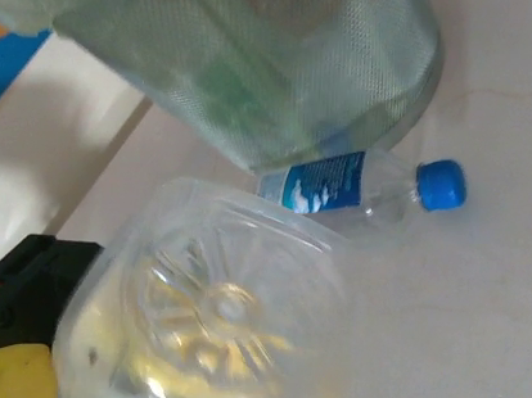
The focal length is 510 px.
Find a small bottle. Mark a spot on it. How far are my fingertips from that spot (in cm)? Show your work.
Where the fingertips would meet: pixel (309, 372), depth: about 9.4 cm
Small bottle: pixel (356, 184), depth: about 31.8 cm
Ahead = object depth - fingertip depth = 31.8 - 9.4 = 22.4 cm
Right of the fingertips: about 3.3 cm
Down from the fingertips: about -3.9 cm
Straight-line distance = sqrt(ahead^2 + right^2 + down^2) = sqrt(22.4^2 + 3.3^2 + (-3.9)^2) = 23.0 cm
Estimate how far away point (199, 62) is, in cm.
31.4
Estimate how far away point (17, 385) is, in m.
0.083
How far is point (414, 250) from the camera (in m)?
0.336
